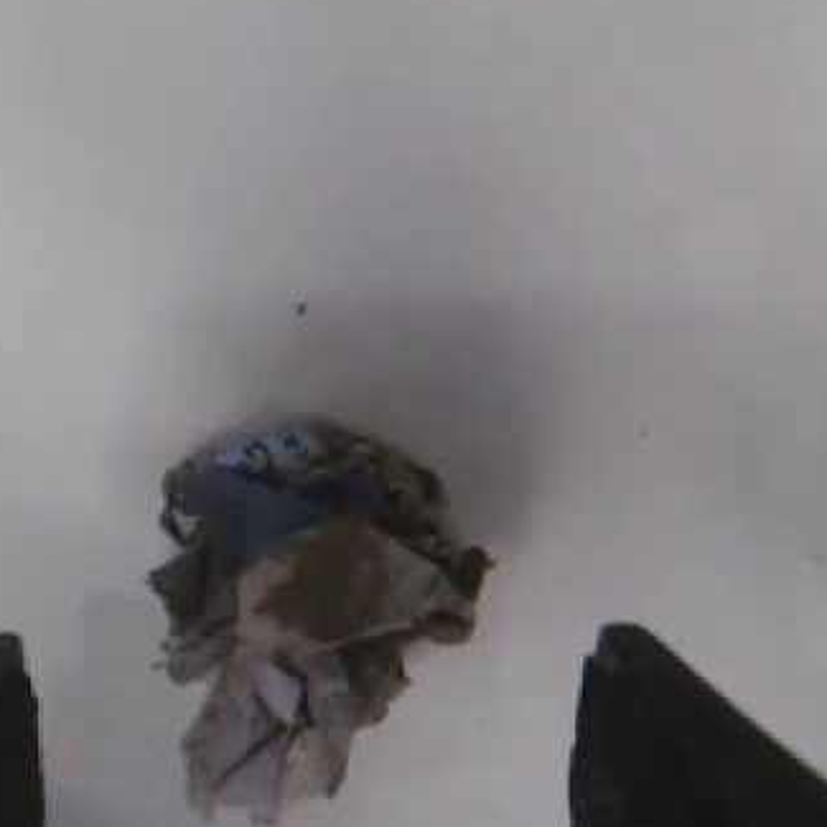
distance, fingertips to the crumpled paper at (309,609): 0.6 cm
